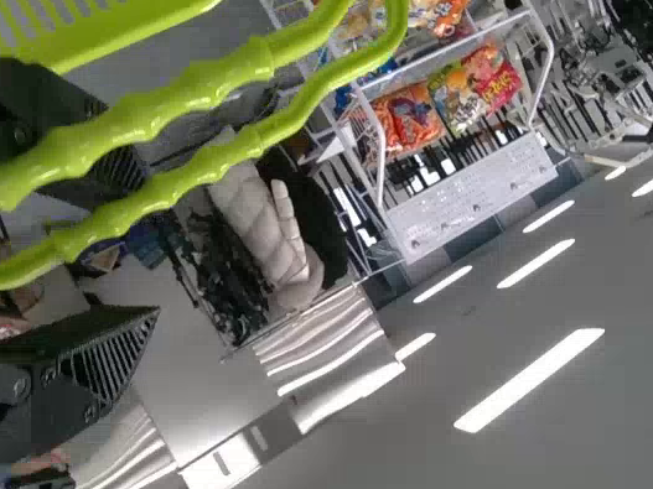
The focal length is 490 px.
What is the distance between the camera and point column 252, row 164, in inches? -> 137.2 inches.
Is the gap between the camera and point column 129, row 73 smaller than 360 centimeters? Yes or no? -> Yes.
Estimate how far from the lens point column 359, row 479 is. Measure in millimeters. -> 3320 millimeters.
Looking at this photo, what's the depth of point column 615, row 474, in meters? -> 2.148 meters.
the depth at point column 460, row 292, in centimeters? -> 699.8 centimeters.
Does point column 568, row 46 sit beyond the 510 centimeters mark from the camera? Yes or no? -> No.
